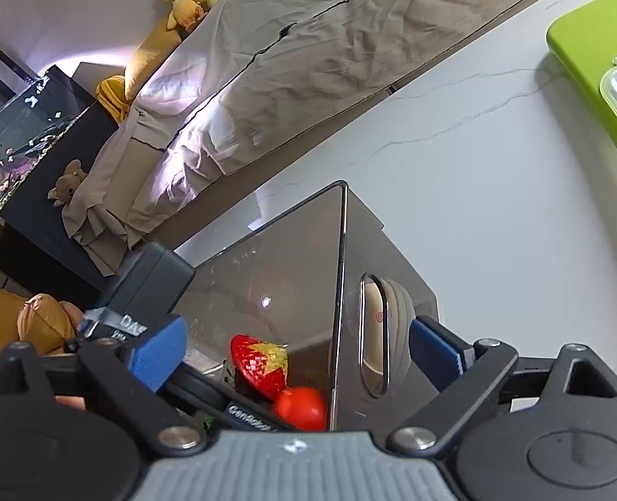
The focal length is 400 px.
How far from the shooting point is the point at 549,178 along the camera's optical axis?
1.050 ft

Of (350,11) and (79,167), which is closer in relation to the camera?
(350,11)

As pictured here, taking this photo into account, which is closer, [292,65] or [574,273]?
[574,273]

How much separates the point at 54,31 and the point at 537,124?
7.664 ft

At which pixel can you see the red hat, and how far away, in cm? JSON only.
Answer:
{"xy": [258, 362], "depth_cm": 29.7}

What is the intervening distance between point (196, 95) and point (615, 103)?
170.3 cm

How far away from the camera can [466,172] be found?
1.329 feet

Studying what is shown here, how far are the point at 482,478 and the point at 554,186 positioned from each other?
340mm

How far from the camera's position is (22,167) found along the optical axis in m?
1.50

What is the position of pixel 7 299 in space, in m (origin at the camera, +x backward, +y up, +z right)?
(-1.214, -0.202, -1.138)

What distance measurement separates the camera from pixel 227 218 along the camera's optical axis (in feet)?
2.63

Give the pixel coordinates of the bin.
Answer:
(339, 273)

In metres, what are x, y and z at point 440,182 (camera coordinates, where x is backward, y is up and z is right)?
(-0.426, 0.075, 0.147)

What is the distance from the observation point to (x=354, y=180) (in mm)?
552

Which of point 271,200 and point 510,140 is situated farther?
point 271,200

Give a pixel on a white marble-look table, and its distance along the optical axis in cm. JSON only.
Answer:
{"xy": [485, 198], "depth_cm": 36.7}

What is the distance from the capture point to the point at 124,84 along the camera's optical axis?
5.985ft

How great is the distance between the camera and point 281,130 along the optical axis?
1103 millimetres

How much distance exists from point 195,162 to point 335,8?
0.71 metres

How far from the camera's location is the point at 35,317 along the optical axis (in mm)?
879
